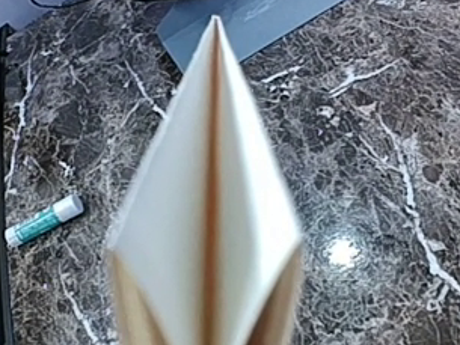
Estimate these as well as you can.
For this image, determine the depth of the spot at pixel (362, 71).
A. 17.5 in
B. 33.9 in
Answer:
A. 17.5 in
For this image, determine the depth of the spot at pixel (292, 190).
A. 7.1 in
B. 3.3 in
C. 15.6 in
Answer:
C. 15.6 in
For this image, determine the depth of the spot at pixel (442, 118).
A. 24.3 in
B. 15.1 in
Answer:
B. 15.1 in
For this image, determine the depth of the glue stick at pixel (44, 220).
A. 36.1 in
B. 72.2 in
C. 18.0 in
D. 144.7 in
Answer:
C. 18.0 in
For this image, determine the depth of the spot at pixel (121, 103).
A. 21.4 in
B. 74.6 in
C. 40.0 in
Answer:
A. 21.4 in
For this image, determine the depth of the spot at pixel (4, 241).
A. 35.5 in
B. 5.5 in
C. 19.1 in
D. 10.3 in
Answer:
C. 19.1 in
